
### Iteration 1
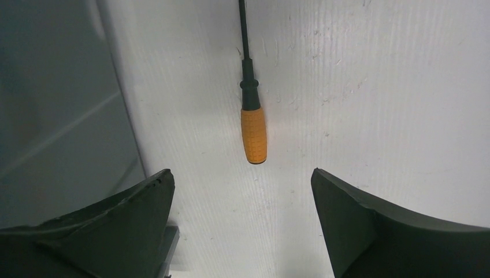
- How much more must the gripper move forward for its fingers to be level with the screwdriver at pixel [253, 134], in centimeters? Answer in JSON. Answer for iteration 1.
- {"answer_cm": 6.5}

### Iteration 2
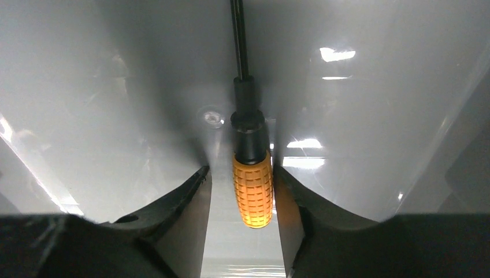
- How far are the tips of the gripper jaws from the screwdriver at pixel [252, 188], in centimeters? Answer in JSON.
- {"answer_cm": 1.7}
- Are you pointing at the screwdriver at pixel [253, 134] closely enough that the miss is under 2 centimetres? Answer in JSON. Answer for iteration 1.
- {"answer": false}
